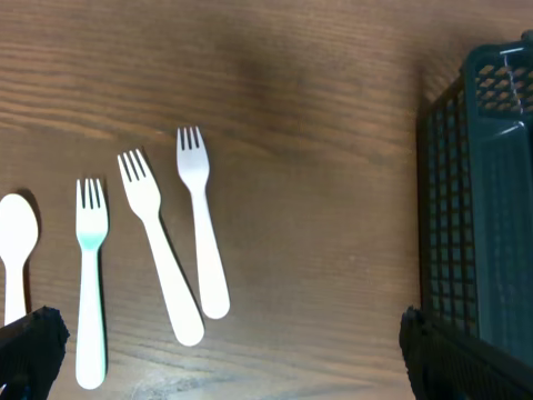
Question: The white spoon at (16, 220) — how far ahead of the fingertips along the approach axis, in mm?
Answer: Approximately 180 mm.

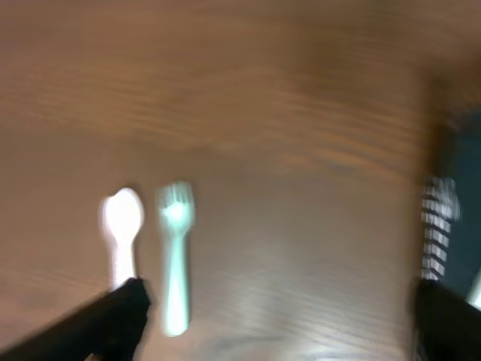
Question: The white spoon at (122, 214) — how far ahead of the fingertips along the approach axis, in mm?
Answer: Approximately 227 mm.

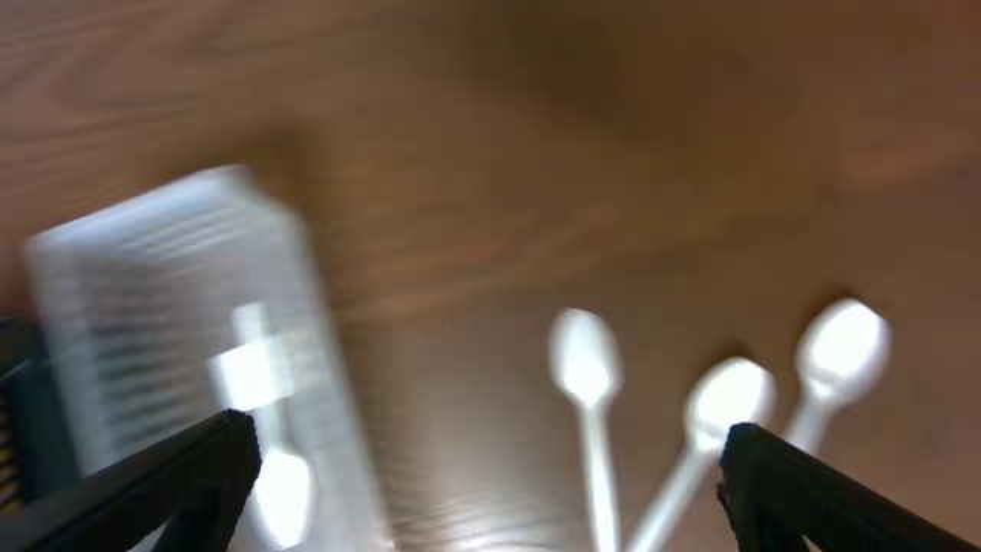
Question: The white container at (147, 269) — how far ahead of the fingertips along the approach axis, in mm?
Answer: Approximately 251 mm.

